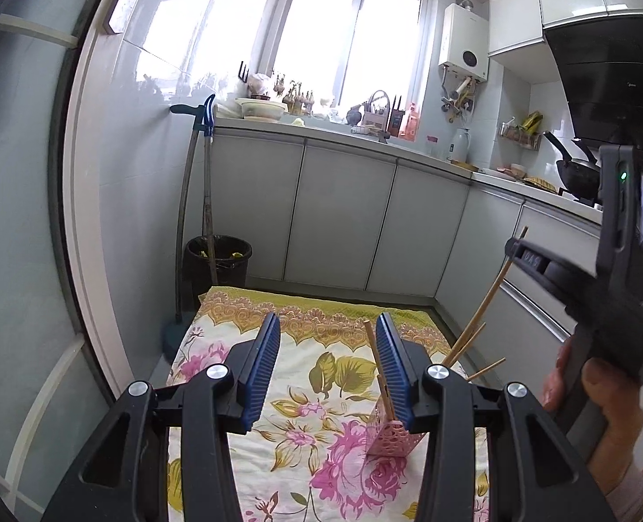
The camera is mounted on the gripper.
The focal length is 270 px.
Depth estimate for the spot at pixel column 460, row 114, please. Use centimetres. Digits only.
148.1
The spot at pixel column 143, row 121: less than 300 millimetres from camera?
no
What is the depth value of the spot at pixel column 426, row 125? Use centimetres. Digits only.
153.3
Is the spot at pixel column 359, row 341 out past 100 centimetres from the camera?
no
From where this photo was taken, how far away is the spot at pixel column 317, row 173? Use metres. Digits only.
1.094
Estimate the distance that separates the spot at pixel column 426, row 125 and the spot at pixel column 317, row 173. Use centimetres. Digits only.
97.6
